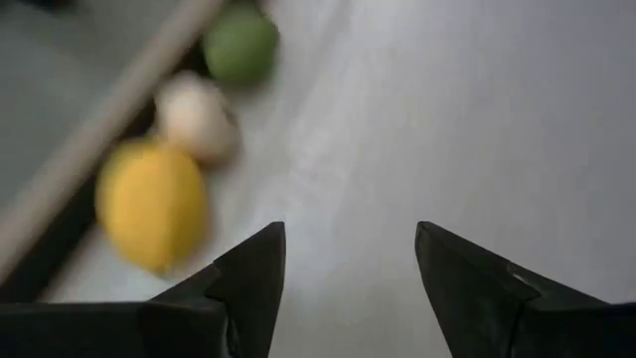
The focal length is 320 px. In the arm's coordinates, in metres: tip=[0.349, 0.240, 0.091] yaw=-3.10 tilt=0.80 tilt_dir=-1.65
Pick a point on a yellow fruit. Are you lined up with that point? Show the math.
Yellow fruit: pixel (154, 203)
Spot straight below the gripper: (319, 279)
Error right in the picture ≈ -0.082 m
Error up in the picture ≈ 0.024 m
Picture right, in the arm's axes = (cos(yaw), sin(yaw)) = (cos(-3.10), sin(-3.10)) = (-0.999, -0.042)
Picture up, in the arm's axes = (-sin(yaw), cos(yaw)) = (0.042, -0.999)
Move = error right × picture right + error up × picture up = -0.082 × (-0.999, -0.042) + 0.024 × (0.042, -0.999) = (0.083, -0.021) m
Target = tip + move = (0.349, 0.240) + (0.083, -0.021) = (0.432, 0.219) m
Distance to move = √(0.083² + (-0.021)²) = 0.086 m
Lined up (within 0.02 m)? 0.086 ≥ 0.02, so no
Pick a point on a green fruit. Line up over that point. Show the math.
Green fruit: pixel (240, 45)
Spot straight below the gripper: (319, 279)
Error right in the picture ≈ -0.056 m
Error up in the picture ≈ 0.133 m
Picture right, in the arm's axes = (cos(yaw), sin(yaw)) = (cos(-3.10), sin(-3.10)) = (-0.999, -0.042)
Picture up, in the arm's axes = (-sin(yaw), cos(yaw)) = (0.042, -0.999)
Move = error right × picture right + error up × picture up = -0.056 × (-0.999, -0.042) + 0.133 × (0.042, -0.999) = (0.062, -0.131) m
Target = tip + move = (0.349, 0.240) + (0.062, -0.131) = (0.411, 0.109) m
Distance to move = √(0.062² + (-0.131)²) = 0.145 m
Lined up to begin with (within 0.02 m)? 0.145 ≥ 0.02, so no
